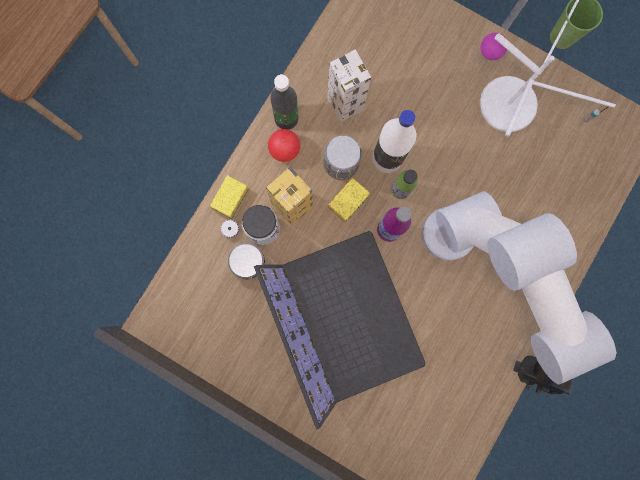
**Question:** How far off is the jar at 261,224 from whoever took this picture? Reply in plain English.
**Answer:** It's roughly 4.2 feet from the lens.

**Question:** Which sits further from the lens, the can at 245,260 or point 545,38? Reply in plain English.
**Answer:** Point 545,38, I'd say.

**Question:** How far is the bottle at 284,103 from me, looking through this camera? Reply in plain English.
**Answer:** Depth: 4.1 feet.

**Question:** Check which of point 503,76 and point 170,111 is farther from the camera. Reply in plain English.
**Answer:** That would be point 170,111.

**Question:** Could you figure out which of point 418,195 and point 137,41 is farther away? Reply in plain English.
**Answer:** Point 137,41, I'd say.

